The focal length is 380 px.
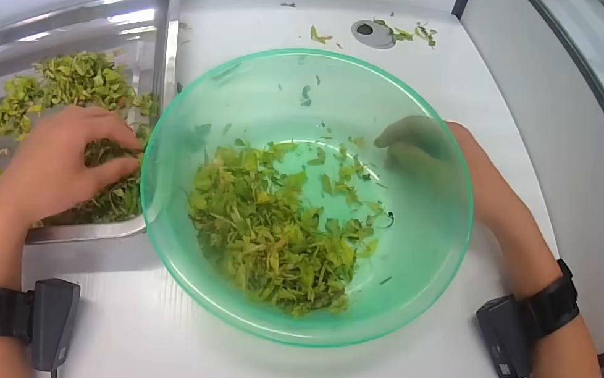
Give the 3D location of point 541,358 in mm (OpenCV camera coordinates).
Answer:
(211, 127, 249)

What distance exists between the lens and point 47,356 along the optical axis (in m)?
0.209

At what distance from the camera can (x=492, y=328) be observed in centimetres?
26.6

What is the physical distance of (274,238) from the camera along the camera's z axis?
0.289 m

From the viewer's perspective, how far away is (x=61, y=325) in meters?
0.218

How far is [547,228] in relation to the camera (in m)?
0.352

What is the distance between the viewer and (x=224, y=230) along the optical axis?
0.902ft

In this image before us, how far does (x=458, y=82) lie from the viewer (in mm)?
431

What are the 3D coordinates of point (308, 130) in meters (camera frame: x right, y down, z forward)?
(0.007, -0.056, 0.361)

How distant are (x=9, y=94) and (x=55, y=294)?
0.962ft

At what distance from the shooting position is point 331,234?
310mm

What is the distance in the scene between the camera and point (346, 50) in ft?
1.423

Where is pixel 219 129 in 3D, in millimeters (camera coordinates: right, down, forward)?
(-77, -58, 354)
